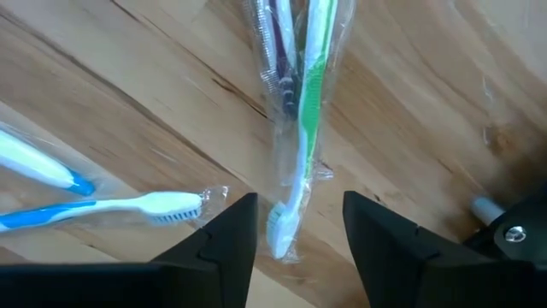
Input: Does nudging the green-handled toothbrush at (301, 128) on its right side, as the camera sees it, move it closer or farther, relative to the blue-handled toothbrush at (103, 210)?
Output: Closer
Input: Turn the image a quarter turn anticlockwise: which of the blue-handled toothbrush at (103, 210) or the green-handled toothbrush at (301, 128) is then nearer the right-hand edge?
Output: The blue-handled toothbrush
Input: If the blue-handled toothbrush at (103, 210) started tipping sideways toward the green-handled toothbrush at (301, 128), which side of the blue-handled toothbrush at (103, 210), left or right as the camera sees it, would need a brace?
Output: Right
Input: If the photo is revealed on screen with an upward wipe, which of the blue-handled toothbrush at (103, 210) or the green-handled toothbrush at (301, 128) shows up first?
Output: The blue-handled toothbrush
